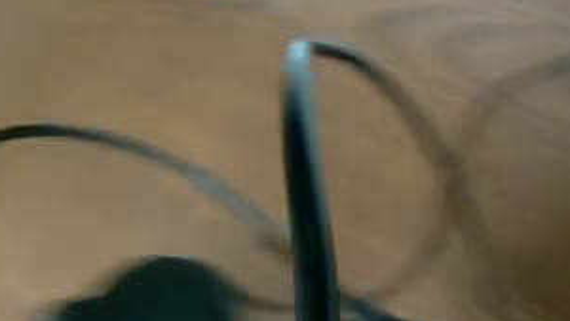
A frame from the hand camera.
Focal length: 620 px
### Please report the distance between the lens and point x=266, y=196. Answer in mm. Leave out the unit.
639

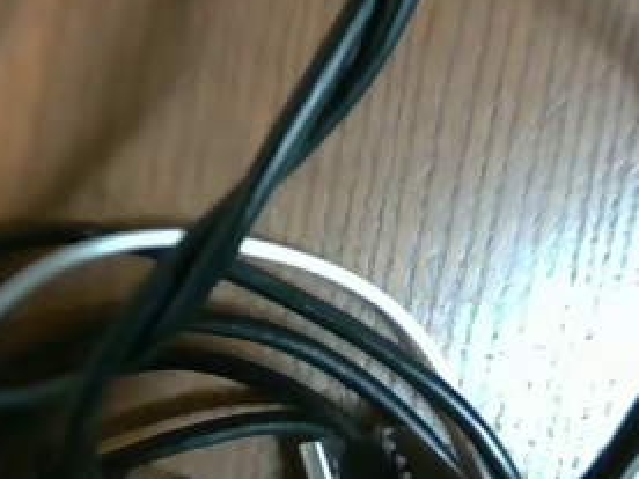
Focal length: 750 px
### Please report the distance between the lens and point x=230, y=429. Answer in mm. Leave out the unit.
151

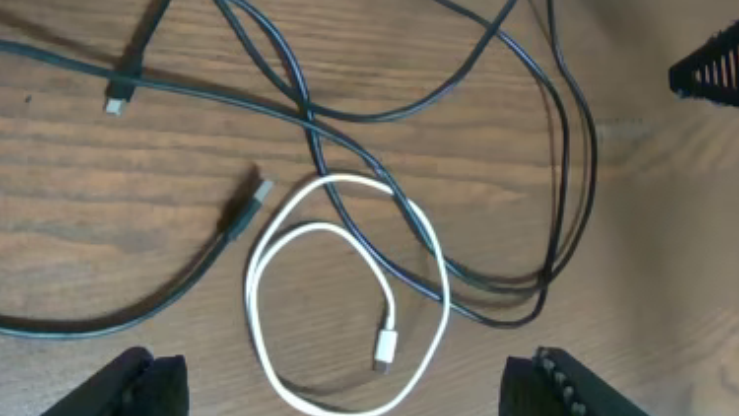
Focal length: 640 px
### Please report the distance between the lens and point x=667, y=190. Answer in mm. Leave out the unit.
588

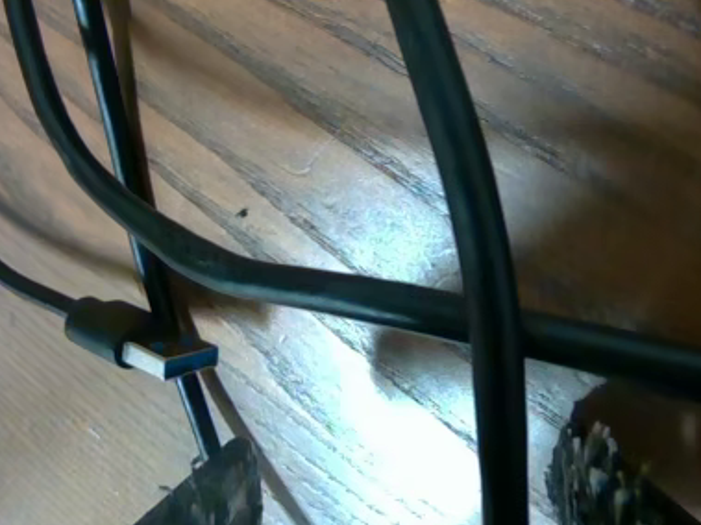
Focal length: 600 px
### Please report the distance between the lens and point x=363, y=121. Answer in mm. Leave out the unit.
95

